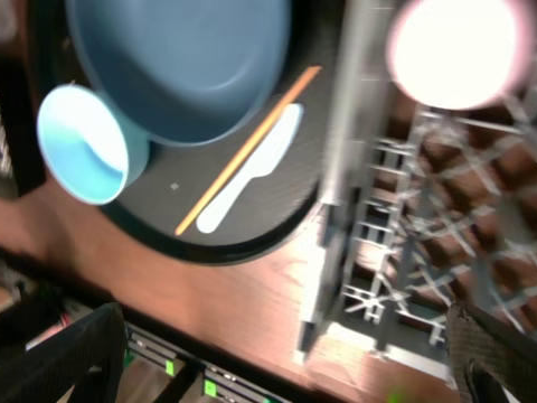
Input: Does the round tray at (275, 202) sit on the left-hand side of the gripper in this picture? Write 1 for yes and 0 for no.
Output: 1
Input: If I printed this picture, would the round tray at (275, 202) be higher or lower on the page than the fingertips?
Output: higher
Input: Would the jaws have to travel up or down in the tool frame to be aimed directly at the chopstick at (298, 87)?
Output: up
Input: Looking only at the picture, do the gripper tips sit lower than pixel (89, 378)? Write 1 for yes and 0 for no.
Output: 0
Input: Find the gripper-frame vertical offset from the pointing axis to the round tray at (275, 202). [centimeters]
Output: down by 7.7 cm
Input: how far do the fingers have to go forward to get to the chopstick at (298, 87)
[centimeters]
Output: ~24.2 cm
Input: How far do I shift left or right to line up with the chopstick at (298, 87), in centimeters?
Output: right by 0.8 cm
